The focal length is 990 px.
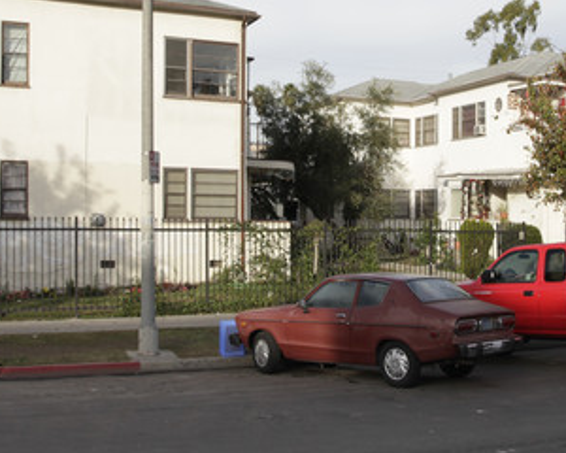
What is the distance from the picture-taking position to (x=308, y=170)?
34.4 m

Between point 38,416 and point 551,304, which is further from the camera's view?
point 551,304

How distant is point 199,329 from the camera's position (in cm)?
1817

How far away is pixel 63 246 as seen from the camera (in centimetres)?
2309

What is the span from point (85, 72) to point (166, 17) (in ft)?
8.17

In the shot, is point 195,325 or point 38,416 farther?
point 195,325

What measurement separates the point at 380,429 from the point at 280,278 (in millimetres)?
11538

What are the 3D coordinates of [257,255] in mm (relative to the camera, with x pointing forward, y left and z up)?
(21171, 525, -602)

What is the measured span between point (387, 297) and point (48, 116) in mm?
13957

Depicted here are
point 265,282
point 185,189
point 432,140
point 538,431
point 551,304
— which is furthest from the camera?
point 432,140

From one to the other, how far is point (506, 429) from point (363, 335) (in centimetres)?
312

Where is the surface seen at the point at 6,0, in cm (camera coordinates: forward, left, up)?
(2359, 656, 537)

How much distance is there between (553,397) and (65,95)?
16.0 meters

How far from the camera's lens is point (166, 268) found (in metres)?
24.4

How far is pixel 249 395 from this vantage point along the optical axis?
11.9 metres

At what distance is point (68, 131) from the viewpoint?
24055 mm

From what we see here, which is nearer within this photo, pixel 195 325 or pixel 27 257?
pixel 195 325

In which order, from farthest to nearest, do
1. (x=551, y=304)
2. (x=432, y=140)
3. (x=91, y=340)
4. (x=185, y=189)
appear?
1. (x=432, y=140)
2. (x=185, y=189)
3. (x=91, y=340)
4. (x=551, y=304)

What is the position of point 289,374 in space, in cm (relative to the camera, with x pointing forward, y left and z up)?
(1362, -10, -198)

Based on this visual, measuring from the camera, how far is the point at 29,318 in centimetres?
1958

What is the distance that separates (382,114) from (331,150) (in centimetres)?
525

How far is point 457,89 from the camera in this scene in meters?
37.1

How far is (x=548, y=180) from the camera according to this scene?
69.2 feet
